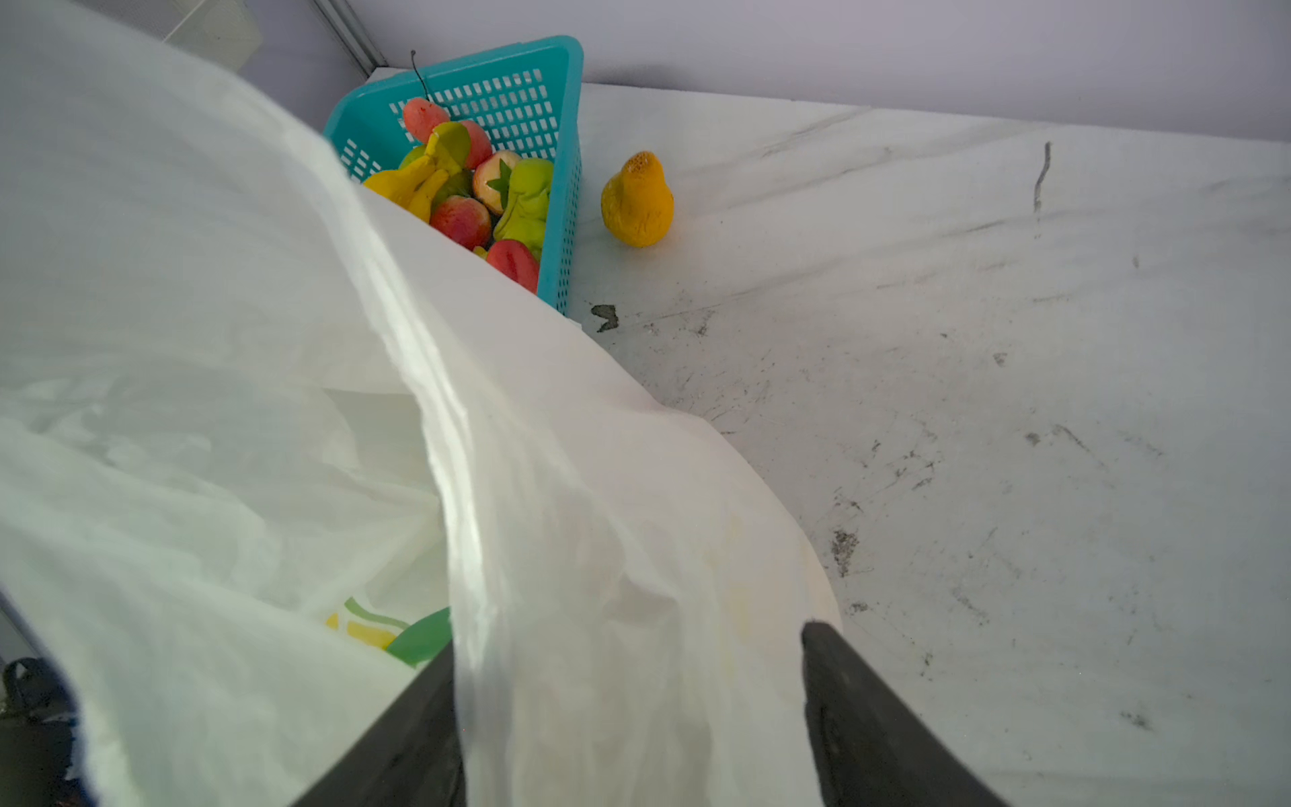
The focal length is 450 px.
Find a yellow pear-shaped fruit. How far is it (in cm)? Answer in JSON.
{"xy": [637, 200], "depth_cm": 37.5}
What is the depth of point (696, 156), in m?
0.456
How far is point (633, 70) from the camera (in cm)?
53.2
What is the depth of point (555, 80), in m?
0.425
